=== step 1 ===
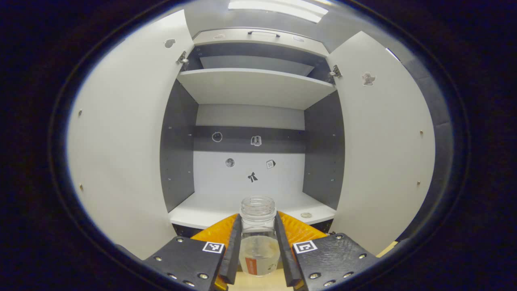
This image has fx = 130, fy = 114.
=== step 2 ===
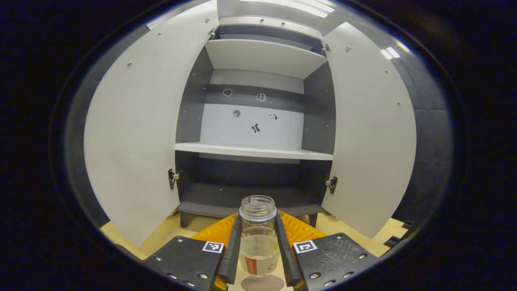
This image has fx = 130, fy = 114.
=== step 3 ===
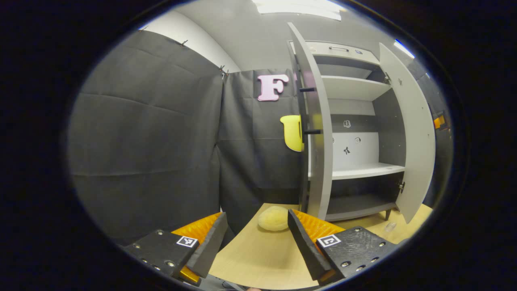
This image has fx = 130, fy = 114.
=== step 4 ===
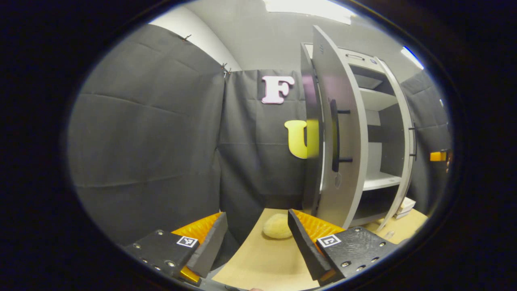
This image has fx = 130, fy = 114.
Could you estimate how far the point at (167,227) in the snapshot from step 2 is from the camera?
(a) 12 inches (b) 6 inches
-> (a)
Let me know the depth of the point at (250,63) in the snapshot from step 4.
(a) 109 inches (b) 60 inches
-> (a)
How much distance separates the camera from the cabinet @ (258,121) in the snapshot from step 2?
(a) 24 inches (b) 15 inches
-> (a)
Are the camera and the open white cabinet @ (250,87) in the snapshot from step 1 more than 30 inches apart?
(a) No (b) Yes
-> (a)
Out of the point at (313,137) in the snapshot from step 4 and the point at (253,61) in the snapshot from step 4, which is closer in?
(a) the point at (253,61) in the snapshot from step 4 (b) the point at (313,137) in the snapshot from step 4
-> (b)
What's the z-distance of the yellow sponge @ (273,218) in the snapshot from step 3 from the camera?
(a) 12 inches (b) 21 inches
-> (b)
